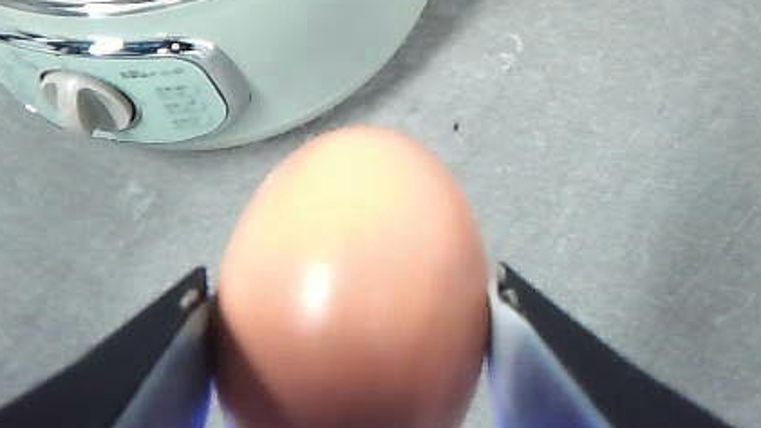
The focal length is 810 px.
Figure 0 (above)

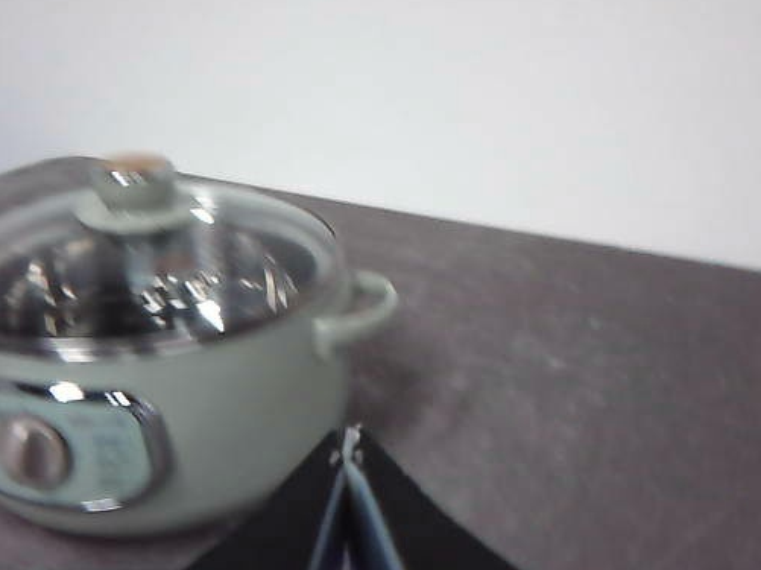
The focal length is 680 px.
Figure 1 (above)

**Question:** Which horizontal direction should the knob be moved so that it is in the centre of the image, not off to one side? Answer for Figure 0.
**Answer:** right

